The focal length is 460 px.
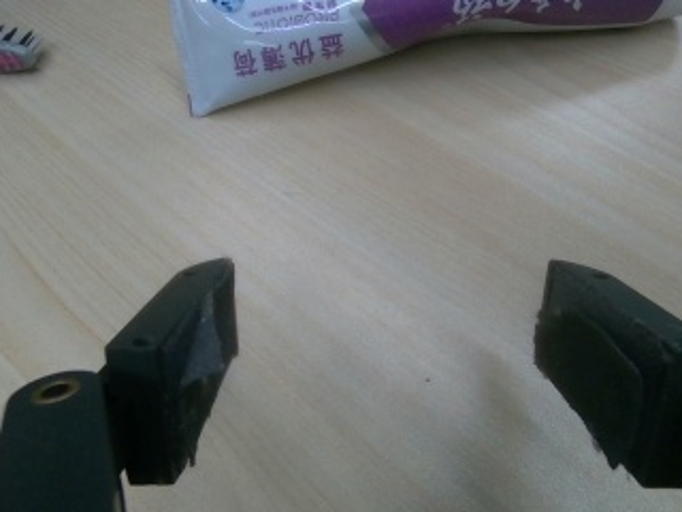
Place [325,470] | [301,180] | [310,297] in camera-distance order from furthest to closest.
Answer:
[301,180] > [310,297] > [325,470]

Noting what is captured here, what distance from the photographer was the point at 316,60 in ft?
0.542

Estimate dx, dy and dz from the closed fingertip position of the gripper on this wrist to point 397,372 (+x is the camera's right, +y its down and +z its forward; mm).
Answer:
(6, 25, 13)

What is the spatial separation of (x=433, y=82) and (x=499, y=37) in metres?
0.038

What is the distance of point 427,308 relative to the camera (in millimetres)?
133

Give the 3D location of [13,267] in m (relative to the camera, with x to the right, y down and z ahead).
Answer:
(-0.103, 0.004, 0.146)

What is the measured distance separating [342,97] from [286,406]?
0.113 metres

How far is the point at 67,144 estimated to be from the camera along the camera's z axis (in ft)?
0.556

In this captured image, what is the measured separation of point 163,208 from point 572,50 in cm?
16.7

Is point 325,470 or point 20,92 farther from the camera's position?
point 20,92

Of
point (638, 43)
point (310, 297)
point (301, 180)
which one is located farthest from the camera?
point (638, 43)

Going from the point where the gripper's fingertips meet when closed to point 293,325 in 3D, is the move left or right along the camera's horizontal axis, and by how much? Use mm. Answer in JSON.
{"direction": "left", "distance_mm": 23}

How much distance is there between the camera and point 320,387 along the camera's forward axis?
0.124 m

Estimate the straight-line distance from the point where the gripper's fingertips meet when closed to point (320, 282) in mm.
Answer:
31

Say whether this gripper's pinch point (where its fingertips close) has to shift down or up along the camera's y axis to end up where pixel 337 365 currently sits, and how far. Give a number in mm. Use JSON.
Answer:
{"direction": "down", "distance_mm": 24}

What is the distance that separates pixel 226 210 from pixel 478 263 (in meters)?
0.082

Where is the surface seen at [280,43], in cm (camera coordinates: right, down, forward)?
(-2.1, -7.3, 16.0)

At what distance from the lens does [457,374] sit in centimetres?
12.4

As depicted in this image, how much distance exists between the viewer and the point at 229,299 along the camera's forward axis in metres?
0.092

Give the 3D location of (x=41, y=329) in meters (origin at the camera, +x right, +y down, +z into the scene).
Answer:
(-0.087, 0.022, 0.135)

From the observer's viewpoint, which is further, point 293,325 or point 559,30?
point 559,30

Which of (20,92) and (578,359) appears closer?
(578,359)

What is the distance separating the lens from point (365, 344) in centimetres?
12.9

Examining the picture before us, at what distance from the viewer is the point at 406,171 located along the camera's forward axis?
0.157 meters

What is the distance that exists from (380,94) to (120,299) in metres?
0.115

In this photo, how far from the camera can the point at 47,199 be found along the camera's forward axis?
0.158 m

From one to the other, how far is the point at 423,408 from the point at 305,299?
0.044 metres
